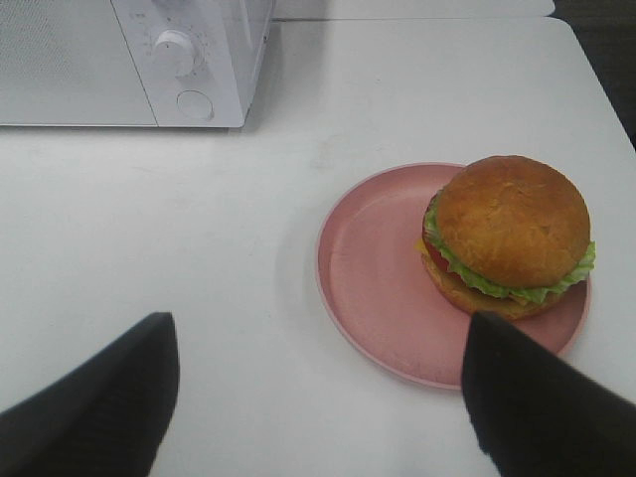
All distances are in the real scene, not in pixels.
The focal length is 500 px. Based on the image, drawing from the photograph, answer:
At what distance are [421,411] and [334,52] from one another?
459 millimetres

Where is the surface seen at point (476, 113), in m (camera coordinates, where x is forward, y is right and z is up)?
(0.549, 0.175, 0.116)

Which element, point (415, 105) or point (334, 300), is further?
point (415, 105)

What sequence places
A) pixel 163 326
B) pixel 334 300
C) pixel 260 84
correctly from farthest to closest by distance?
pixel 260 84
pixel 334 300
pixel 163 326

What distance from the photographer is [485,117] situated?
545 mm

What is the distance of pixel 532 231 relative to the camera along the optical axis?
0.32m

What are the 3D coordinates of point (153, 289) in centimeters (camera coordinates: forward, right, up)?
(41.9, -13.8, -5.9)

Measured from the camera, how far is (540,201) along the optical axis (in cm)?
32.3

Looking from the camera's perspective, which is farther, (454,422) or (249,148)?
(249,148)

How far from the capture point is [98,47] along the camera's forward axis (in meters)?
0.46

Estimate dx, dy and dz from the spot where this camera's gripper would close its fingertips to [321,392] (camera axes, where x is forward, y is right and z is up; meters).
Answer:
(0.235, 0.002, -0.092)

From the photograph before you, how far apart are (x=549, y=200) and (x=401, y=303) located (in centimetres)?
13.5

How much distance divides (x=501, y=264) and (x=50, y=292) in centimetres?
36.0

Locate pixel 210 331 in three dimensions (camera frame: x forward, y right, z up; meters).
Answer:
(0.391, -0.085, -0.088)

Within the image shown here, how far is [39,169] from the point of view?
1.710 ft

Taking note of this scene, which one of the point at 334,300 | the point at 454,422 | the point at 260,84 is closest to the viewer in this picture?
the point at 454,422

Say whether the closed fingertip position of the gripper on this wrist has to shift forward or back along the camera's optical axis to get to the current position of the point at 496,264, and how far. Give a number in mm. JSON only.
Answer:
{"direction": "forward", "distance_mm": 204}

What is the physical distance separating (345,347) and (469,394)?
267 mm

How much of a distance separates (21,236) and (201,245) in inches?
6.74

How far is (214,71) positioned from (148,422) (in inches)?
16.47

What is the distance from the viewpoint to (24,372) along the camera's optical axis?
37.9 centimetres

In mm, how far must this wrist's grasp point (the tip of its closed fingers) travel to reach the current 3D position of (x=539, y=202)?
252

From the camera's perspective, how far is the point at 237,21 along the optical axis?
481mm

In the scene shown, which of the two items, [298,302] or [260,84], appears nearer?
[298,302]

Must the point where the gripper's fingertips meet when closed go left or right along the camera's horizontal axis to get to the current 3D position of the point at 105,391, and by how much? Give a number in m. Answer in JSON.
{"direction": "left", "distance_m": 0.035}

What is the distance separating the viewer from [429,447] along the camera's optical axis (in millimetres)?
328

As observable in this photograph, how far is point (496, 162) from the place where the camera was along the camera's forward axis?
355mm
